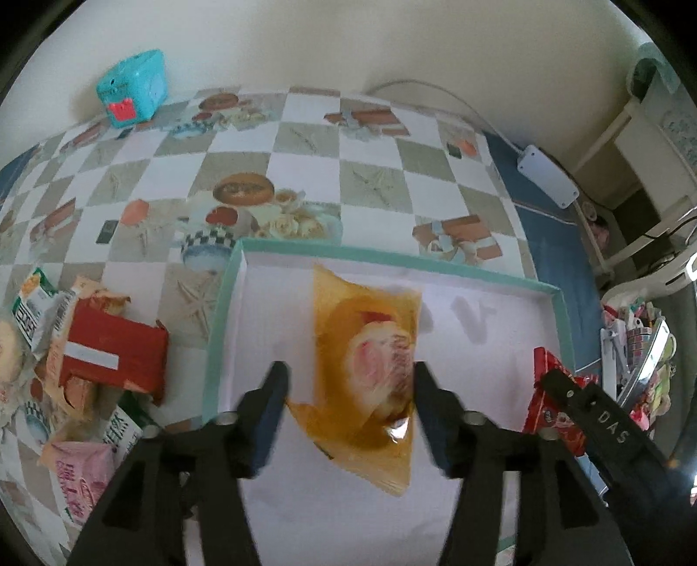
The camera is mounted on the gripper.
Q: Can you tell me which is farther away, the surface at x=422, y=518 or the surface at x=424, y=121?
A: The surface at x=424, y=121.
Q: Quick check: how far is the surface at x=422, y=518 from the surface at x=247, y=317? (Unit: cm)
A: 19.1 cm.
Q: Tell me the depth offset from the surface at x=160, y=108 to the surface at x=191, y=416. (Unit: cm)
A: -8.5 cm.
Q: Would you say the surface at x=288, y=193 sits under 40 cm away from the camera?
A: Yep.
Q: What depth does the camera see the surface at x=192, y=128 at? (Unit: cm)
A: 21.7 cm.
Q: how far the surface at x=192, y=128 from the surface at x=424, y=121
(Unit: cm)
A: 28.9 cm.
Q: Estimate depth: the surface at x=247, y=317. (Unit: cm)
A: 16.5 cm.
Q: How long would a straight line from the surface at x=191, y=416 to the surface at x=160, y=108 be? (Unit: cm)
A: 37.4 cm.
